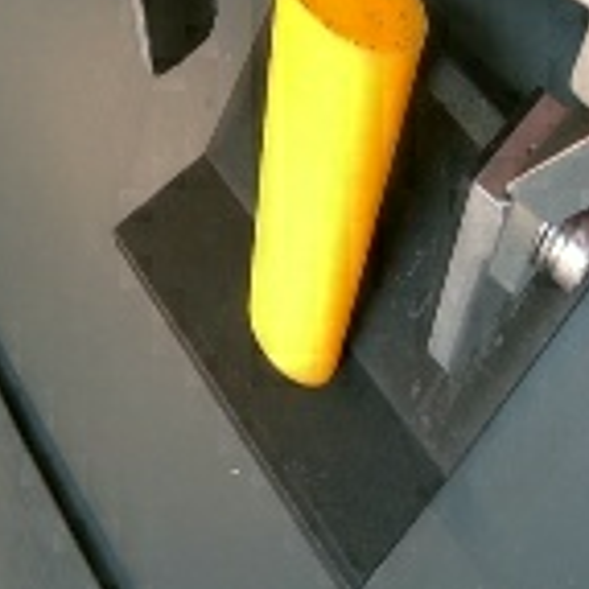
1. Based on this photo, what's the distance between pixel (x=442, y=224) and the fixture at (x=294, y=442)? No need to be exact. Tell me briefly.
It comes to 7 centimeters.
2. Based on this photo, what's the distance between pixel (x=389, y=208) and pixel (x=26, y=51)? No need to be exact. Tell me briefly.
It comes to 19 centimeters.
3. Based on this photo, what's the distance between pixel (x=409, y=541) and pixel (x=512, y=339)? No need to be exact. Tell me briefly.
It comes to 6 centimeters.
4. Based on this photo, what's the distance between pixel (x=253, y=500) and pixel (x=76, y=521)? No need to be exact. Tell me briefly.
It comes to 11 centimeters.
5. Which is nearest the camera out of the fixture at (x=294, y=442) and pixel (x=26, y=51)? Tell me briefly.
The fixture at (x=294, y=442) is closer.
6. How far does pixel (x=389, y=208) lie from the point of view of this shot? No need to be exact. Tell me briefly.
About 20 centimeters.
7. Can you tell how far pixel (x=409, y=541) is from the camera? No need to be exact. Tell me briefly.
Somewhere near 21 centimeters.
